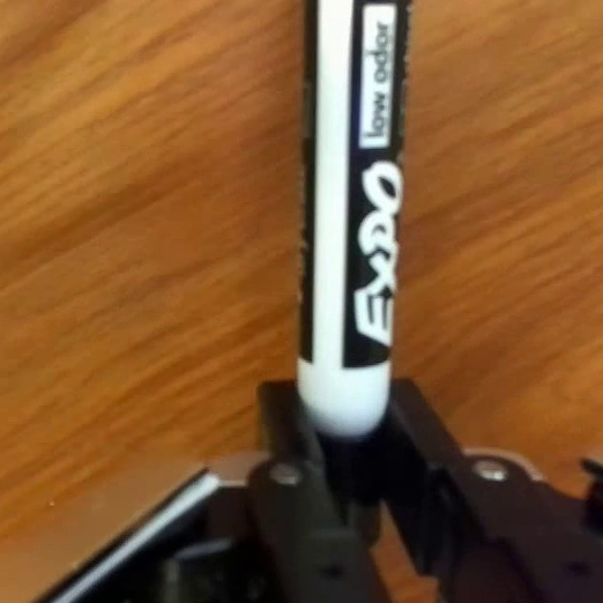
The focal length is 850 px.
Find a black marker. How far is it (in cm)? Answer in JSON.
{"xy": [359, 179], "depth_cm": 13.4}
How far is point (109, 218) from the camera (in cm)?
19.4
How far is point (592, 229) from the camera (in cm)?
19.0
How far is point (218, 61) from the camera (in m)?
0.181
